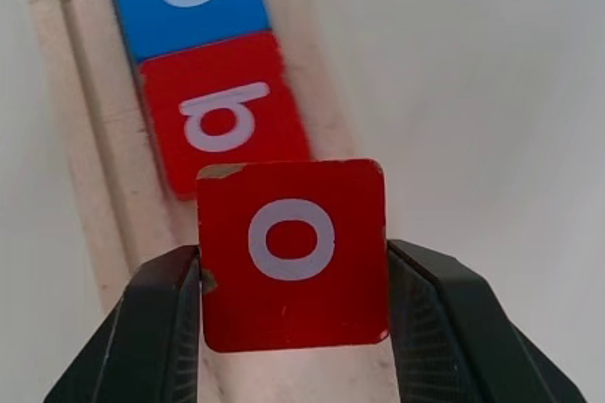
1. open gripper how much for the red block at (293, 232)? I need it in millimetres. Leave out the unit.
31
